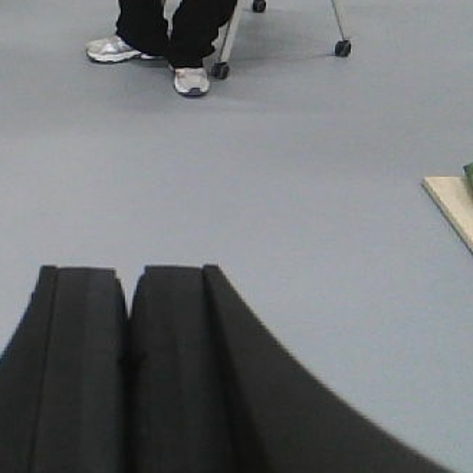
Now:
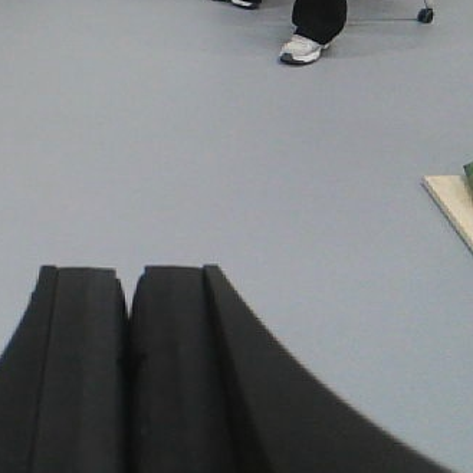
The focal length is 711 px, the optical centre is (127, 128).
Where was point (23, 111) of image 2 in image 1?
[23, 112]
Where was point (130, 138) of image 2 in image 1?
[130, 139]
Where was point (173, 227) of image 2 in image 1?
[173, 228]
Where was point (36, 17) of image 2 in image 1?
[36, 18]
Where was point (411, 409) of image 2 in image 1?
[412, 409]
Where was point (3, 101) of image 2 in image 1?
[3, 102]
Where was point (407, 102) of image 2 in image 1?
[407, 103]
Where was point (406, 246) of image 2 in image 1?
[406, 247]
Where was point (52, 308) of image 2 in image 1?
on the gripper
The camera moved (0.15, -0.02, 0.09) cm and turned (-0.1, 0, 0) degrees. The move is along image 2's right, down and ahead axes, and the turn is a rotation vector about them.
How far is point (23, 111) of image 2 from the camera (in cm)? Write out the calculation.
Match in image 1: (23, 112)
Lens distortion: small
Without the rotation = (23, 112) rotated by (0.1, 0, 0) degrees = (23, 111)
Shift in x = 23 - 23 = 0 px, too small to triangulate
Depth: about 213.1 cm
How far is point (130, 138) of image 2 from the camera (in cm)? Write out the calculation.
Match in image 1: (130, 139)
Lens distortion: small
Without the rotation = (130, 139) rotated by (0.1, 0, 0) degrees = (130, 138)
Shift in x = 130 - 130 = 0 px, too small to triangulate
Depth: about 200.2 cm
